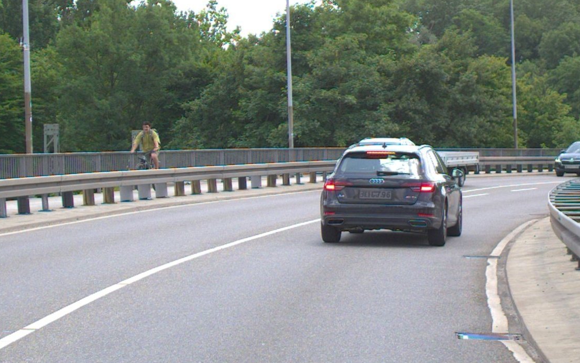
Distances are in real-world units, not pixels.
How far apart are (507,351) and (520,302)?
3.78m

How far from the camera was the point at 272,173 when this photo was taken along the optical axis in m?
47.1

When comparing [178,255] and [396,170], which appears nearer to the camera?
[178,255]

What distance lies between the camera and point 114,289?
17329 millimetres

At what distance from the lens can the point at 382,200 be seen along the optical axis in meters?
24.1

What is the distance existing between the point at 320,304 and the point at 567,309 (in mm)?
2286

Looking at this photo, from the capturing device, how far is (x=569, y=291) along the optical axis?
56.3 feet

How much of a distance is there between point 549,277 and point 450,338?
518 centimetres

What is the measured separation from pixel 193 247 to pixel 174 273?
14.5ft

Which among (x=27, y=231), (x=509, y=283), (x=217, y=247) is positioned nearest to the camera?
(x=509, y=283)

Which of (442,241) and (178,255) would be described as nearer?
(178,255)

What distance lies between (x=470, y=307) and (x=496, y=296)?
1075 millimetres

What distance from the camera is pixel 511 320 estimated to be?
15046mm

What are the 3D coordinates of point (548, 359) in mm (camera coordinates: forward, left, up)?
(12594, -1813, -1241)

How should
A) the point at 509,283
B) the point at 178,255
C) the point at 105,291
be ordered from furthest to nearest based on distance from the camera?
the point at 178,255 → the point at 509,283 → the point at 105,291

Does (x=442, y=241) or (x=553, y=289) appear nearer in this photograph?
(x=553, y=289)

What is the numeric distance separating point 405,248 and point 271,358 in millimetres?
12664

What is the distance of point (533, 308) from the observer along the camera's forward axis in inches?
626

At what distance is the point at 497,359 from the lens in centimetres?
1260

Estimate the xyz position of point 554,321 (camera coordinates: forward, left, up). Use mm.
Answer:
(14575, -2151, -1131)

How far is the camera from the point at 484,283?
1907cm

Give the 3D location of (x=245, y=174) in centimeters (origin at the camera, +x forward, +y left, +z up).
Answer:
(4485, 112, 17)

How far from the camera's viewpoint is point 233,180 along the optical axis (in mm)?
44309
